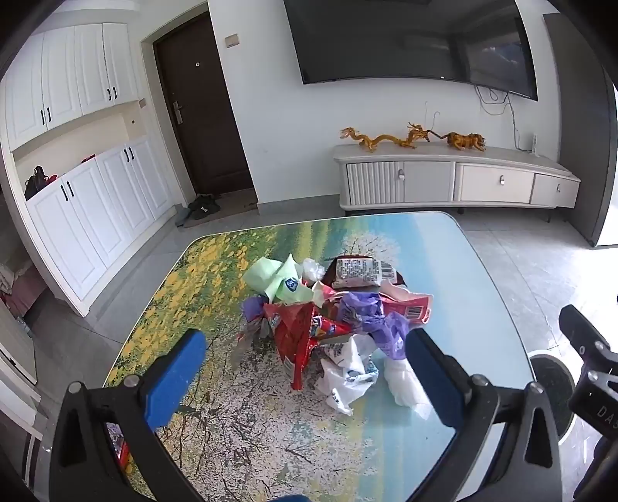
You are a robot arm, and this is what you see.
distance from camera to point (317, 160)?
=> About 54.4 inches.
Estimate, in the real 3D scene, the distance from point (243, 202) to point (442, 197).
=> About 61.4 inches.
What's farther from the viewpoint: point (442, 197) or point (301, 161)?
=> Point (301, 161).
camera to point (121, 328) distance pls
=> About 40.9 inches.
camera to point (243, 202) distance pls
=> About 77.7 inches.
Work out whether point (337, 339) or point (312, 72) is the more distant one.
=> Point (312, 72).
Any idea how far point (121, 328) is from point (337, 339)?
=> About 56.3 inches.
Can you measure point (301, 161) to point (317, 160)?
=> About 4.0 inches.
